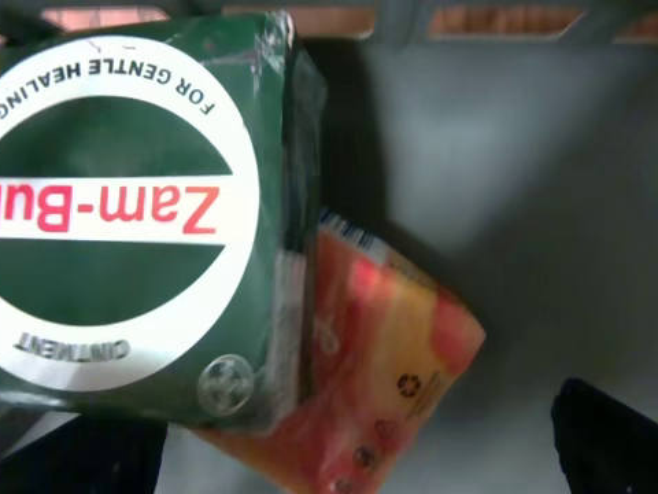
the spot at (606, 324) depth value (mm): 123
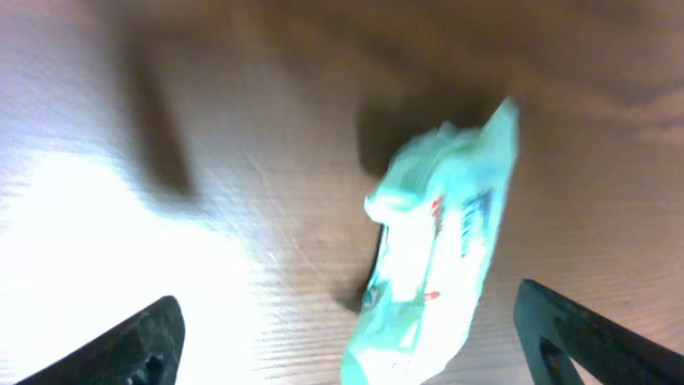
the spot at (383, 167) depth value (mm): 147
